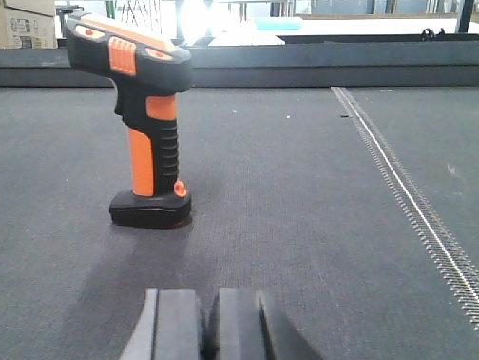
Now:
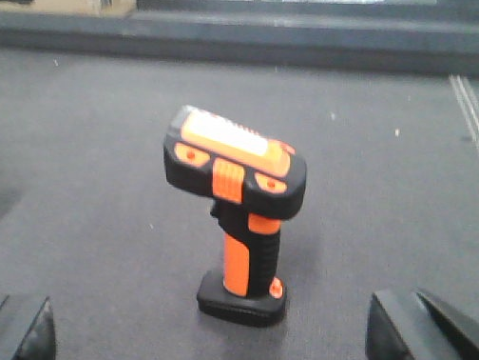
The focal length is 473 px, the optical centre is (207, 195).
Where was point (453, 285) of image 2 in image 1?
[335, 192]
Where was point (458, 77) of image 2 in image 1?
[338, 87]
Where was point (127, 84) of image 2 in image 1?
[47, 102]
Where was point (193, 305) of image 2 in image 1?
[107, 221]
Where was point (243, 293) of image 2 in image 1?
[150, 193]
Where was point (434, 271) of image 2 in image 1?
[319, 187]
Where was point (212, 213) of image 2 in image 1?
[116, 111]
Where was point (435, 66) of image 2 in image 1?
[318, 79]
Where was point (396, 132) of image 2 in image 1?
[287, 117]
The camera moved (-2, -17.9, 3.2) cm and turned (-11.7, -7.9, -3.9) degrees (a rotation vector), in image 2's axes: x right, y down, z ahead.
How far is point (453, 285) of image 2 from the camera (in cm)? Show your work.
Match in image 1: (335, 192)
Lens distortion: small
Without the rotation = (335, 192) rotated by (11.7, 7.9, 3.9) degrees = (415, 103)
Parallax in y = 103 - 285 = -182 px
Pixels from centre = 103 - 195 = -92 px
Depth = (focal length * move down - pixels from centre * move ahead) / parallax = (473 * (-17.9) - (-92) * 3.2) / (-182) = (-8466.7 - (-294.4)) / (-182) = -8172.3 / (-182) = 44.9 cm
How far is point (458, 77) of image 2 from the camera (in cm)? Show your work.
Match in image 1: (338, 87)
Lens distortion: small
Without the rotation = (338, 87) rotated by (11.7, 7.9, 3.9) degrees = (436, -17)
Parallax in y = -17 - 77 = -94 px
Pixels from centre = -17 - 195 = -212 px
Depth = (focal length * move down - pixels from centre * move ahead) / parallax = (473 * (-17.9) - (-212) * 3.2) / (-94) = (-8466.7 - (-678.4)) / (-94) = -7788.3 / (-94) = 82.9 cm
